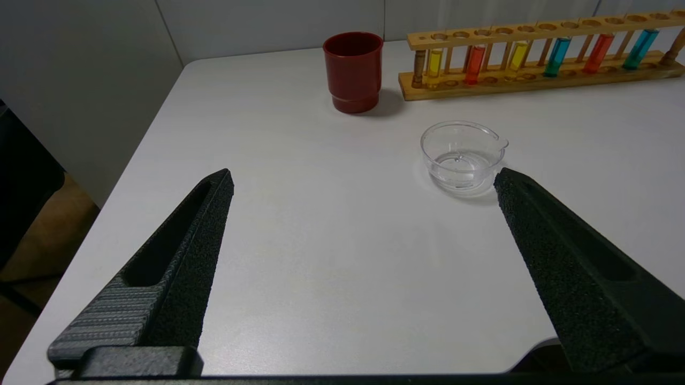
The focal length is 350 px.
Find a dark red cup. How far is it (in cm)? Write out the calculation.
Location: (360, 89)
Opposite edges: (352, 32), (352, 113)
Span in the image = 113 − 32 = 81 px
Actual span ≈ 11.4 cm
Distance = focal length × actual span ÷ span in the image = 350 × 11.4 ÷ 81 = 49.3 cm
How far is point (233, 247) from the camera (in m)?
0.351
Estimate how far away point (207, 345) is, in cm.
28.2
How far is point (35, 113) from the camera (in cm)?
78.9
